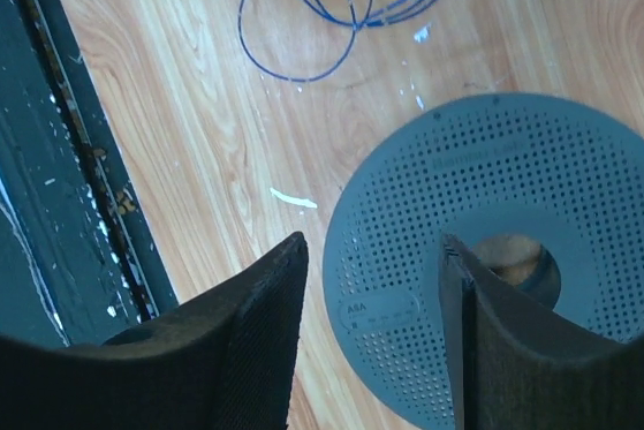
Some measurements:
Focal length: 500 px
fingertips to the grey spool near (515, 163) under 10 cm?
Nope.
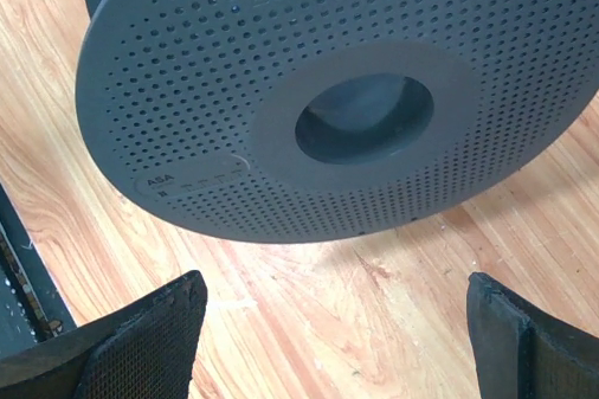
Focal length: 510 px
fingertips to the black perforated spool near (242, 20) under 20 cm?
Yep.
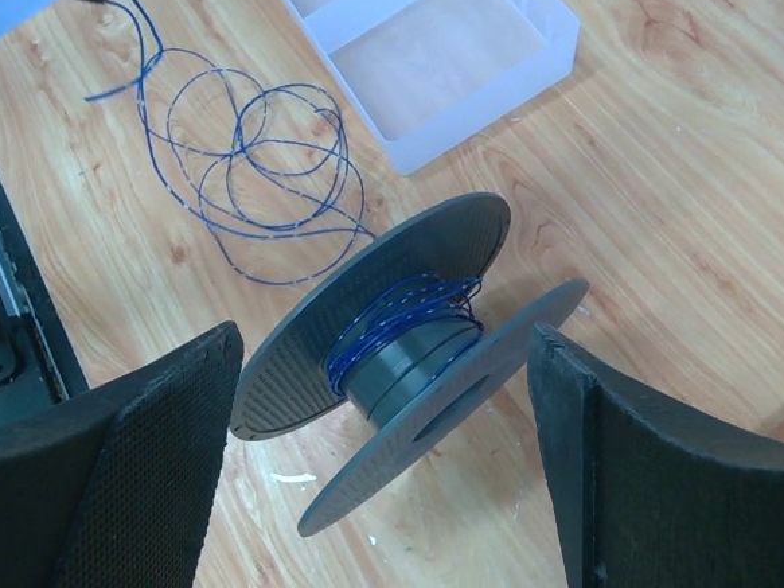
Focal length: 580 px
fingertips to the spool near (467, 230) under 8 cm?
Nope.
